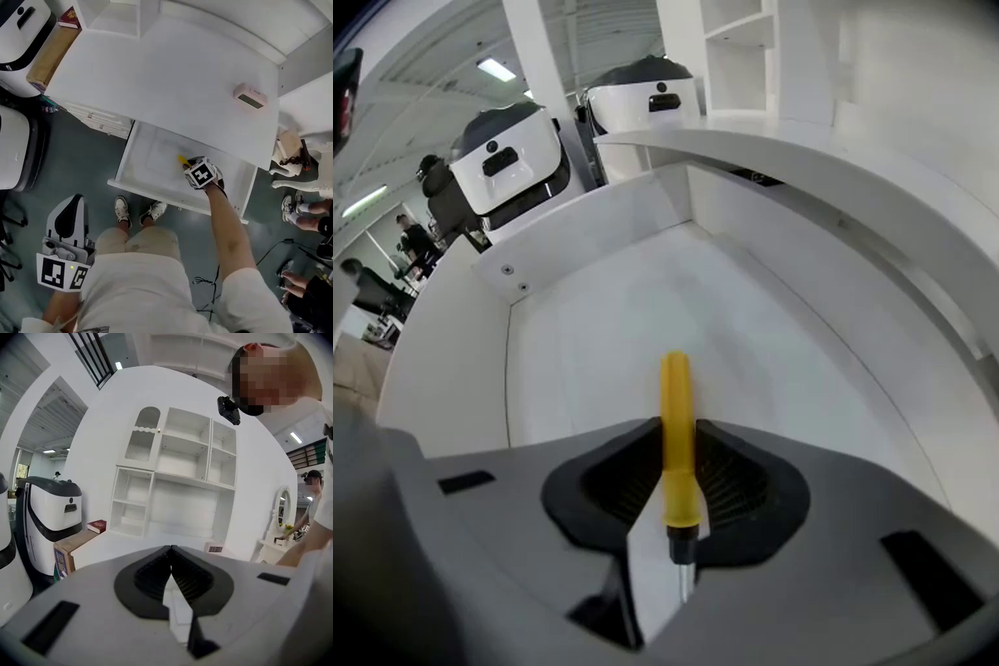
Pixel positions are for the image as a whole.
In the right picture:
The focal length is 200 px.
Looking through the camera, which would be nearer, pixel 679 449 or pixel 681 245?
pixel 679 449

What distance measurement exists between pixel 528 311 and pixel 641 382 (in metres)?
0.18

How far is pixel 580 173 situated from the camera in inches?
43.71

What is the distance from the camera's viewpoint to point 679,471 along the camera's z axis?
100 mm

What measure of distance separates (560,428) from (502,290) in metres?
0.20

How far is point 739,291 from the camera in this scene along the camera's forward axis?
160 mm

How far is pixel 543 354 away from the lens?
179 millimetres

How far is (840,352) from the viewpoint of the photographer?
0.11 m

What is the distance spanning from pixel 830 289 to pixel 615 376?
0.17m

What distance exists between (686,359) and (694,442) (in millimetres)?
51

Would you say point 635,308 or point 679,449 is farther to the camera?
point 635,308

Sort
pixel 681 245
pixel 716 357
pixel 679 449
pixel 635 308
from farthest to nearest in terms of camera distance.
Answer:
pixel 681 245 > pixel 635 308 > pixel 716 357 > pixel 679 449

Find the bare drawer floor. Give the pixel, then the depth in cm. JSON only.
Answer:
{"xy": [642, 299], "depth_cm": 18.2}

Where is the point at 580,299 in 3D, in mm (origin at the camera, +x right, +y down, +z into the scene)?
(-90, -35, 199)

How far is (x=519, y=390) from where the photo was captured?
0.538ft

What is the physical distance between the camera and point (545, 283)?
23.4cm

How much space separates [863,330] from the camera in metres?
0.09

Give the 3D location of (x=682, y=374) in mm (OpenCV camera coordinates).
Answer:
(10, 25, 119)

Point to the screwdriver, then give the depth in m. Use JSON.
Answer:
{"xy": [675, 428], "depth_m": 0.107}
